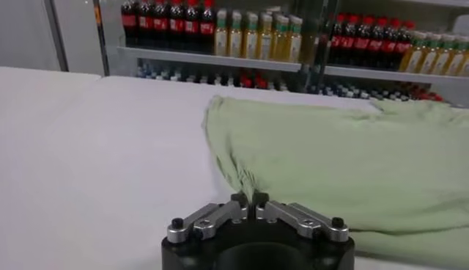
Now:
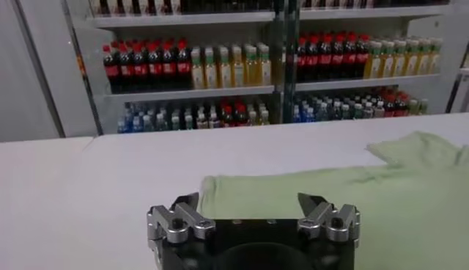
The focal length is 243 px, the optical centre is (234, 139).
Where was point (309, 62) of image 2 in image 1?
[344, 44]
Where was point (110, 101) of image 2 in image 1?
[123, 54]
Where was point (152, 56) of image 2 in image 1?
[175, 10]
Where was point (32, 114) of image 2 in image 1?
[40, 60]
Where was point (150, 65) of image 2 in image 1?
[171, 20]
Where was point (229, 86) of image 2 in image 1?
[253, 57]
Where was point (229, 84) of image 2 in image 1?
[252, 55]
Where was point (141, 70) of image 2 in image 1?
[160, 24]
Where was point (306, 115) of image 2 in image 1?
hidden
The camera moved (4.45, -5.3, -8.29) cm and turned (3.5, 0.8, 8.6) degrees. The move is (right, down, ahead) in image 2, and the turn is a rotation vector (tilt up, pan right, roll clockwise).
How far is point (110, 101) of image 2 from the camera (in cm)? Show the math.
Match in image 1: (123, 54)
Lens distortion: small
Without the rotation = (123, 54) rotated by (-3.5, -0.8, -8.6) degrees = (111, 87)
Parallax in y = 87 - 101 = -14 px
Pixels from centre = 87 - 139 = -52 px
Depth = (focal length × move down - pixels from centre × move ahead) / parallax = (243 × (-5.3) - (-52) × (-8.29)) / (-14) = (-1287.9 - 431.08) / (-14) = -1718.98 / (-14) = 122.8 cm
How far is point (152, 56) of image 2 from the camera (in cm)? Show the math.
Match in image 1: (175, 10)
Lens distortion: small
Without the rotation = (175, 10) rotated by (-3.5, -0.8, -8.6) degrees = (156, 38)
Parallax in y = 38 - 56 = -18 px
Pixels from centre = 38 - 139 = -101 px
Depth = (focal length × move down - pixels from centre × move ahead) / parallax = (243 × (-5.3) - (-101) × (-8.29)) / (-18) = (-1287.9 - 837.29) / (-18) = -2125.19 / (-18) = 118.1 cm
